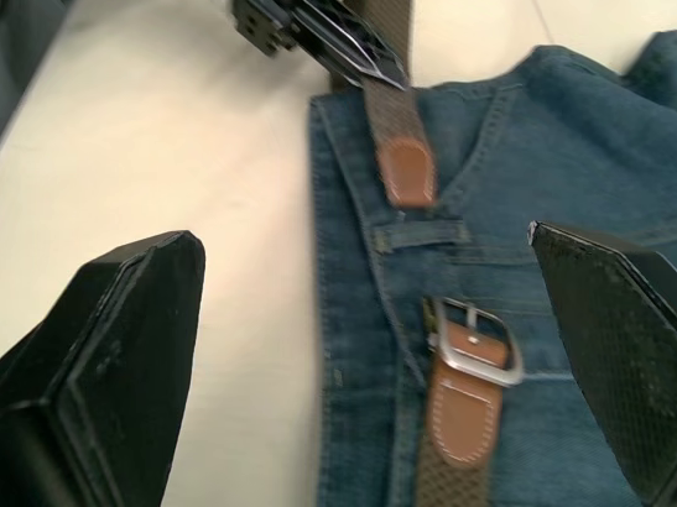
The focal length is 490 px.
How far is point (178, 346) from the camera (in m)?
0.084
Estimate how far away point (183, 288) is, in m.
0.089
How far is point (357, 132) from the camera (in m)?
0.298
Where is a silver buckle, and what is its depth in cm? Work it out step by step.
Location: (469, 365)
Edge pixels: (435, 327), (521, 358)
Size in the image = √((521 − 435)² + (358 − 327)²) = 91 px
Physical size ≈ 4.2 cm
Distance = focal length × physical size / size in the image = 490 × 4.2 / 91 = 22.6 cm
